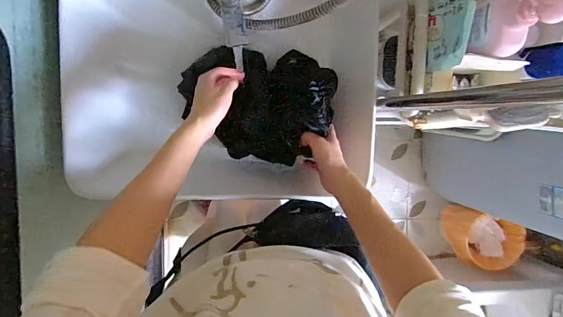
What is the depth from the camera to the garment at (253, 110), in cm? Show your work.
Opposite edges: (177, 87), (337, 87)
Actual size parallel to the image plane ≈ 24.4 cm
Size in pixels = 337 - 177 = 160 px
Focal length ≈ 370 px
Depth = focal length * actual size / size in pixels = 370 * 24.4 / 160 = 56.4 cm
